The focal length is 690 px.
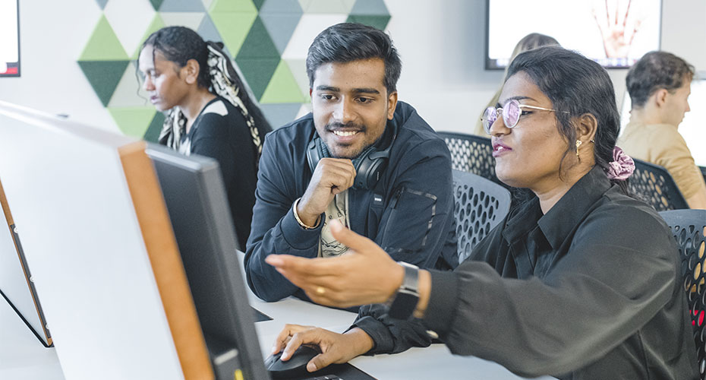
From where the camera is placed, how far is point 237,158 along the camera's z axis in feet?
9.02

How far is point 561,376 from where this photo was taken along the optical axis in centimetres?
122

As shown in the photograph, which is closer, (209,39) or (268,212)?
(268,212)

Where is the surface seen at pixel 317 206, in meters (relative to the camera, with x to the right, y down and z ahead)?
(-0.08, 0.04, 1.61)

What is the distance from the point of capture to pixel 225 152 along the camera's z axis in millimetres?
2697

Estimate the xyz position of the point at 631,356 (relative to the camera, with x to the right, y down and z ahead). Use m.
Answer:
(0.47, 0.28, 1.17)

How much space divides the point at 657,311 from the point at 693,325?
0.86 feet

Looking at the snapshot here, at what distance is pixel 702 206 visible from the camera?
9.89ft

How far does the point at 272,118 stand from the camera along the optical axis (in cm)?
384

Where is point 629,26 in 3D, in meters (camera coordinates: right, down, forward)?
(1.75, -1.03, 4.40)

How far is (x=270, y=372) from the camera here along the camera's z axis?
1.16 m

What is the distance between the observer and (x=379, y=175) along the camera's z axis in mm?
1783

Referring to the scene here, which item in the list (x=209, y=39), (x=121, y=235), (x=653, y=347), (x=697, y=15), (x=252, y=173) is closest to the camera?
(x=121, y=235)

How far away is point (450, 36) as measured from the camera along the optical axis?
13.7 ft

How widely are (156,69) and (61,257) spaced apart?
8.23 ft

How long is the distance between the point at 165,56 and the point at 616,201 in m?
2.30

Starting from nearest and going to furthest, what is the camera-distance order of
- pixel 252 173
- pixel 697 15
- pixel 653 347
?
1. pixel 653 347
2. pixel 252 173
3. pixel 697 15

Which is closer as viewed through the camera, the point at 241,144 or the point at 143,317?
the point at 143,317

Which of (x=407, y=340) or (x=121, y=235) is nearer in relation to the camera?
(x=121, y=235)

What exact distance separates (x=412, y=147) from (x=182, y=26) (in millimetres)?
1770

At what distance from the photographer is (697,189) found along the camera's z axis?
2998mm

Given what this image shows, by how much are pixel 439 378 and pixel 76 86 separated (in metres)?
2.88

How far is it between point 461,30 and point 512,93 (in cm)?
294
